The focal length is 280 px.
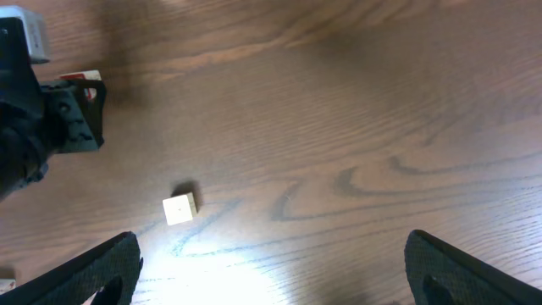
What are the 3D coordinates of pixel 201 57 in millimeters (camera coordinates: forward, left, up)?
(366, 89, 126)

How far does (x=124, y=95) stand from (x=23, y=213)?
0.660 ft

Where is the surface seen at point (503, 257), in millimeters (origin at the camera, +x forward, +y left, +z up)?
(367, -317, -143)

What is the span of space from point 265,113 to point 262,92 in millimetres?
29

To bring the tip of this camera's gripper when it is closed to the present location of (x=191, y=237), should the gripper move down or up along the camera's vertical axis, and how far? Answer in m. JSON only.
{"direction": "down", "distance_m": 0.078}

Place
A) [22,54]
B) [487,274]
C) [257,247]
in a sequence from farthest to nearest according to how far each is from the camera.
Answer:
[257,247], [22,54], [487,274]

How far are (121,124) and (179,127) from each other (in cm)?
7.6

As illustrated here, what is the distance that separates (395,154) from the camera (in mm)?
368

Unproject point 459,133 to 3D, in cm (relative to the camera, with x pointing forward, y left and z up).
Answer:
(37.2, -26.1, 2.4)

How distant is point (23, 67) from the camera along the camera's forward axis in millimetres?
221

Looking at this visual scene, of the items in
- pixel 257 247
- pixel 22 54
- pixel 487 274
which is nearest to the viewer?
pixel 487 274

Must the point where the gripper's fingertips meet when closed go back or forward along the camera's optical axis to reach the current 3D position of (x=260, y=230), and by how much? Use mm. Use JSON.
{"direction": "forward", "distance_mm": 265}

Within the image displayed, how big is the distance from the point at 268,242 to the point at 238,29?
0.29m

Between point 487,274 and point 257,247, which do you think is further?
point 257,247

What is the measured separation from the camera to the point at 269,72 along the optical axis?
1.208 ft

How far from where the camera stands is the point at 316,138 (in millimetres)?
366

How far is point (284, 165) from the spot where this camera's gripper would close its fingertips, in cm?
27.1

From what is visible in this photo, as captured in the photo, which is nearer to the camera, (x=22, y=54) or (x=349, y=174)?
(x=22, y=54)

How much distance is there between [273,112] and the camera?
366 mm

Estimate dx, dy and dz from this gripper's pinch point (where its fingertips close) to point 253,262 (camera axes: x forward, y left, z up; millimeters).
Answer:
(263, 19, -110)

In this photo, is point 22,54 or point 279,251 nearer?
point 22,54

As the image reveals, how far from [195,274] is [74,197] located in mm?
186

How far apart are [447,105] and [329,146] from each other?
0.17 meters

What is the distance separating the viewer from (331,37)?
37.2 centimetres

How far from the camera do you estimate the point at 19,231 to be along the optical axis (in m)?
0.35

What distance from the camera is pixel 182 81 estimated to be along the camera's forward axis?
364mm

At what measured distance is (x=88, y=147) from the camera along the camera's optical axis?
269 millimetres
